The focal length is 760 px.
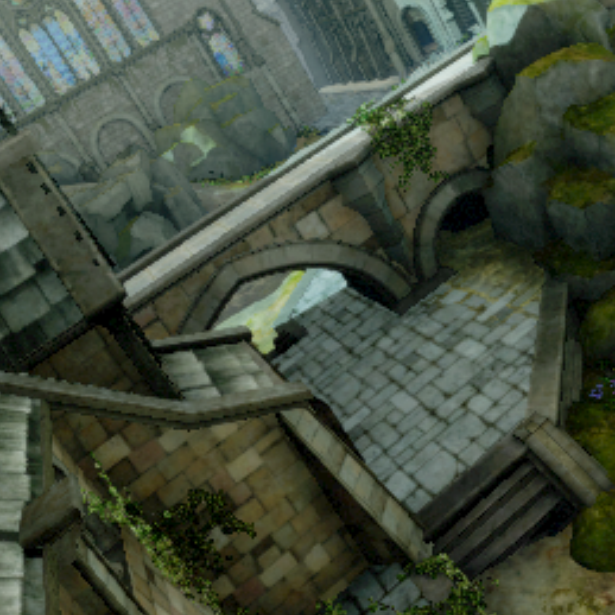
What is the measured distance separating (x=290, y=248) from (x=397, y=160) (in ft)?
14.1

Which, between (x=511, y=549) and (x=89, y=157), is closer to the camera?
(x=511, y=549)

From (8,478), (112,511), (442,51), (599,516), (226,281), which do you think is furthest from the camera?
(442,51)

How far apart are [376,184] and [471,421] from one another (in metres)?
8.07

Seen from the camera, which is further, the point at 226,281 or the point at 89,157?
the point at 89,157

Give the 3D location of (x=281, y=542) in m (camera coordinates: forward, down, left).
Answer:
(14.98, 4.19, 0.44)

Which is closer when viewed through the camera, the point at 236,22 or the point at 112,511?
the point at 112,511

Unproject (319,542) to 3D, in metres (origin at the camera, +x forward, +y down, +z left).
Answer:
(15.25, 4.28, -0.27)

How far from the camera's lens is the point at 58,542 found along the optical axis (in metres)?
8.67

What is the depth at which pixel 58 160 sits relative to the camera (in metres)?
49.1

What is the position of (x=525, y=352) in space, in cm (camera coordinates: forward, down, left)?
(1863, 98, -534)

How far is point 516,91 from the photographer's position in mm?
20840

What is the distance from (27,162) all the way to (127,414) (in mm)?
4844

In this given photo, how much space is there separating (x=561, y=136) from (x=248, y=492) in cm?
1262

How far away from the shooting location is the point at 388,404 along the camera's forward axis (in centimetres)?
2007

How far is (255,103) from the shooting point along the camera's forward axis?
50780 millimetres

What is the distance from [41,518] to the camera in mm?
8736

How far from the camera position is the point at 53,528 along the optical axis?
8.55 m

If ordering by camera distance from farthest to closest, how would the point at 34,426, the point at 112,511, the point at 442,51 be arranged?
the point at 442,51
the point at 112,511
the point at 34,426

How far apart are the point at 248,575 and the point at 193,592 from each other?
113 centimetres

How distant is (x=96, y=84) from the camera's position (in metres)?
50.2

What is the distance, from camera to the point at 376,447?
18.9 meters

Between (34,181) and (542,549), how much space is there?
1166cm
